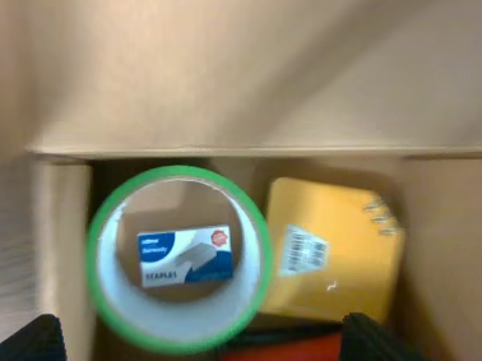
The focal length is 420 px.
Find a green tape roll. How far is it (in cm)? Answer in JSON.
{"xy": [188, 327], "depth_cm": 20.8}
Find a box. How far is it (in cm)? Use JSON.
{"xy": [387, 74], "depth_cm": 14.2}
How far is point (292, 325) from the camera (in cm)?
24.8
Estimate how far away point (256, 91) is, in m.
0.14
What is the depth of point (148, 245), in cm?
23.0
